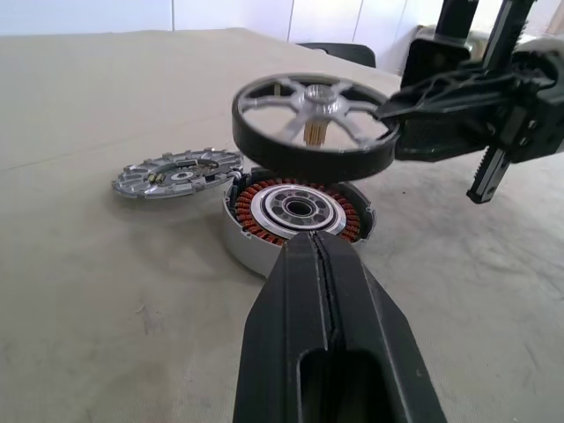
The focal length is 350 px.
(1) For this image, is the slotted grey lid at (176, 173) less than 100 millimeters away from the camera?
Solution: No.
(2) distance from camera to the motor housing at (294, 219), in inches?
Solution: 7 inches.
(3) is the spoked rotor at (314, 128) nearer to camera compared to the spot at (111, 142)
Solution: Yes.
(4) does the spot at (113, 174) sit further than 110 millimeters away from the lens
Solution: Yes.
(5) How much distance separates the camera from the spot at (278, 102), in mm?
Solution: 172 millimeters.
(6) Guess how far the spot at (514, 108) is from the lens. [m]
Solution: 0.16 meters.
